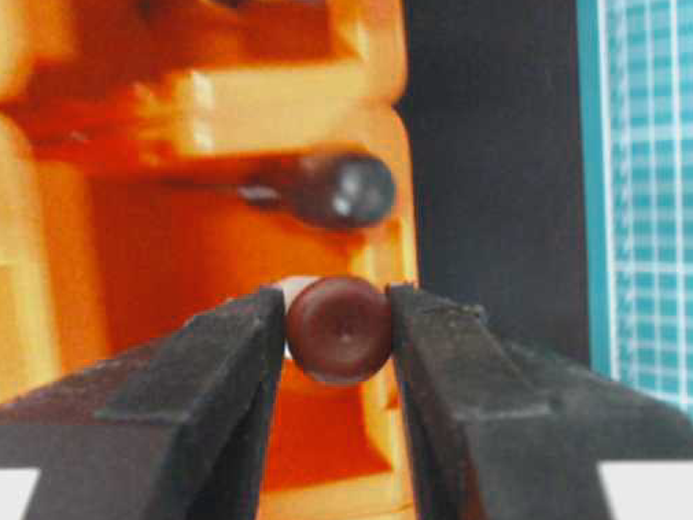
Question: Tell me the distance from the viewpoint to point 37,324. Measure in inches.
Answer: ~6.8 in

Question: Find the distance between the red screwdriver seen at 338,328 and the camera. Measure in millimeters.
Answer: ~144 mm

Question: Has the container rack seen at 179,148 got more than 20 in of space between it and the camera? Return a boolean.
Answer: false

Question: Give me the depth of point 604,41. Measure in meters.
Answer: ~0.342 m

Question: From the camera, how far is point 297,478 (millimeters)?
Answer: ~232 mm

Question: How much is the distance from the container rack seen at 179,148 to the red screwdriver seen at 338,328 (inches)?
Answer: ~3.7 in

